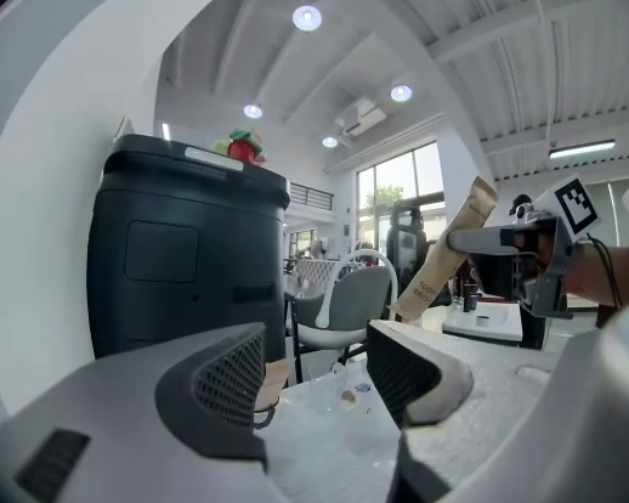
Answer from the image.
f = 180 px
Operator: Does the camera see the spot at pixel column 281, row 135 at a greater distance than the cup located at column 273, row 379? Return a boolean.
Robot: true
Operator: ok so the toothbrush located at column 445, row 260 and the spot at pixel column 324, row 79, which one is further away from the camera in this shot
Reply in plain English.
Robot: Farther: the spot at pixel column 324, row 79
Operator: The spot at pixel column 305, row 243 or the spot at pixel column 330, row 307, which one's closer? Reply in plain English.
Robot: The nearer one is the spot at pixel column 330, row 307.
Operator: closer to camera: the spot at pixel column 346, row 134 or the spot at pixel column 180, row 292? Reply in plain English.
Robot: The spot at pixel column 180, row 292 is in front.
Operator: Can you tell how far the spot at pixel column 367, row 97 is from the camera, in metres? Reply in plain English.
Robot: Its depth is about 4.00 m.
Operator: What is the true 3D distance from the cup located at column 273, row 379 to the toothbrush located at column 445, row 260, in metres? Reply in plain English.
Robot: My estimate is 0.26 m.
